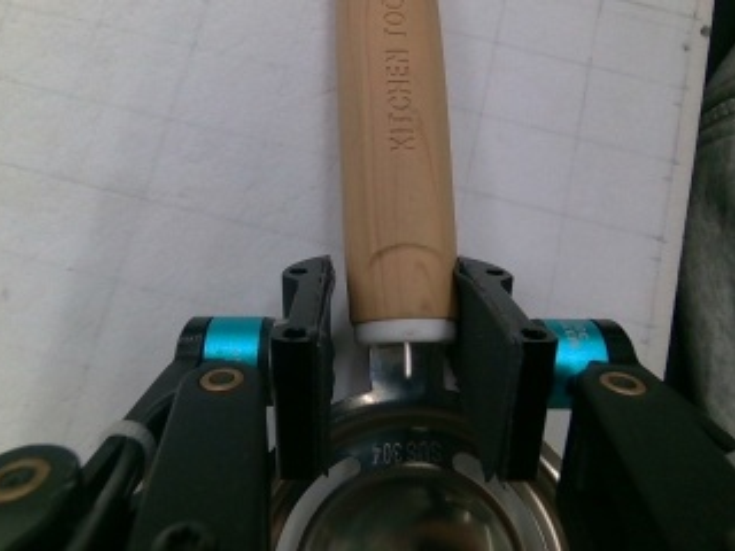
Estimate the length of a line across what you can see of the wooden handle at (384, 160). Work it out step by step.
Actual size ≈ 1.9 cm
Edge pixels: (343, 162), (449, 157)
Apparent size = √((449 - 343)² + (162 - 157)²) = 106 px
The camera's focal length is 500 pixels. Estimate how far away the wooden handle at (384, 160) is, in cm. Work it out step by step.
Distance = focal length · actual size / apparent size = 500 · 1.9 / 106 = 9.0 cm
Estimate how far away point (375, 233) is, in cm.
8.8
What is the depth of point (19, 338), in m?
0.109
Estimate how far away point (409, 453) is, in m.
0.083
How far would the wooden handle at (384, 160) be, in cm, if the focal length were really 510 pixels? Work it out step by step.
Distance = focal length · actual size / apparent size = 510 · 1.9 / 106 = 9.1 cm
